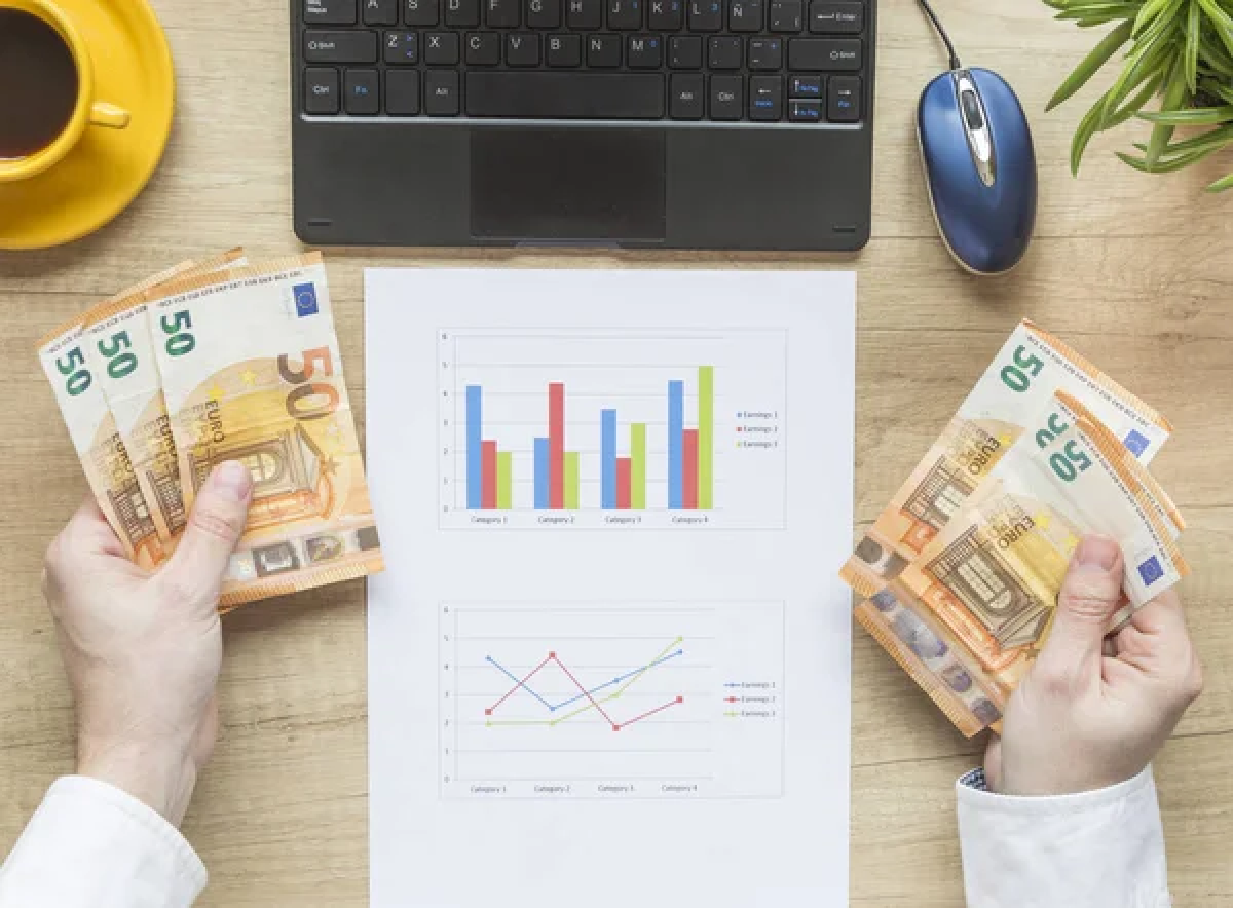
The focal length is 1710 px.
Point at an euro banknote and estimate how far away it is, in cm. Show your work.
Position in the image: (266, 422)
Edges: (225, 274), (315, 586)
Size in pixels = √((315 − 225)² + (586 − 274)²) = 325 px
Physical size ≈ 13.8 cm
Depth = focal length × physical size ÷ size in pixels = 1710 × 13.8 ÷ 325 = 72.6 cm
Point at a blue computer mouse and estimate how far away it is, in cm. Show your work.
Position in the image: (979, 169)
Edges: (962, 70), (995, 274)
Size in pixels = √((995 − 962)² + (274 − 70)²) = 207 px
Physical size ≈ 8.6 cm
Depth = focal length × physical size ÷ size in pixels = 1710 × 8.6 ÷ 207 = 71.0 cm
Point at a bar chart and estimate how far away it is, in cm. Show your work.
Position in the image: (611, 428)
Edges: (442, 428), (783, 428)
Size in pixels = 783 − 442 = 341 px
Physical size ≈ 14.7 cm
Depth = focal length × physical size ÷ size in pixels = 1710 × 14.7 ÷ 341 = 73.7 cm
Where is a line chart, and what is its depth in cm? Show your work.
Position in the image: (613, 701)
Edges: (440, 701), (781, 697)
Size in pixels = √((781 − 440)² + (701 − 697)²) = 341 px
Physical size ≈ 14.8 cm
Depth = focal length × physical size ÷ size in pixels = 1710 × 14.8 ÷ 341 = 74.2 cm
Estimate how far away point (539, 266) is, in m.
0.731
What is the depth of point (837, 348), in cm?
73.9
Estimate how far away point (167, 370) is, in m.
0.718
